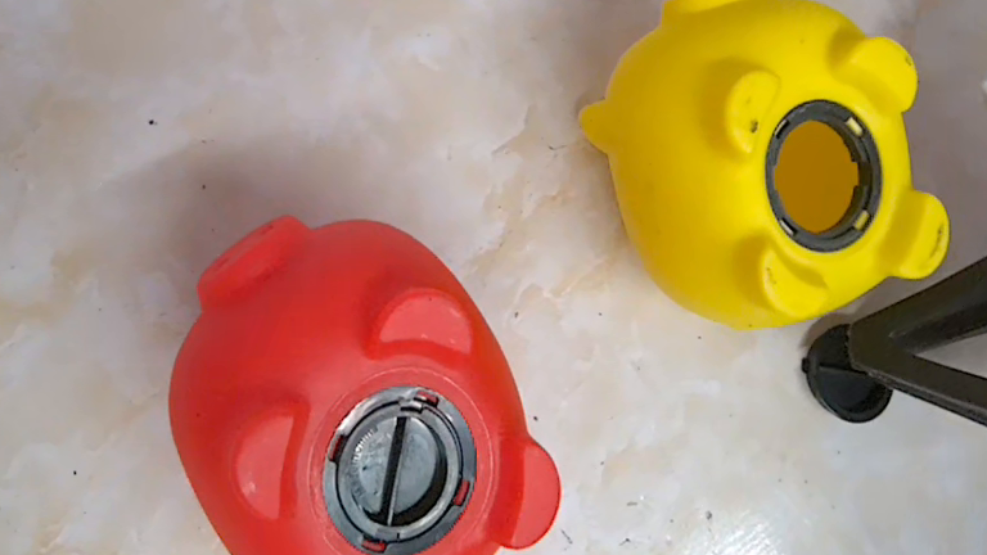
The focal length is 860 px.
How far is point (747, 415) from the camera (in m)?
0.358
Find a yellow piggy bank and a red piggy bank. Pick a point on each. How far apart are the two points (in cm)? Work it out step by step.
Yellow piggy bank: pixel (742, 127), depth ≈ 26.8 cm
Red piggy bank: pixel (365, 464), depth ≈ 24.3 cm
Offset across the image ≈ 14.6 cm
Depth offset = 26.8 - 24.3 = 2.5 cm
Total distance = √(offset across the image² + depth offset²) = √(14.6² + 2.5²) = 14.8 cm
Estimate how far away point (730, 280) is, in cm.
28.4
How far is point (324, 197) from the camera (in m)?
0.350
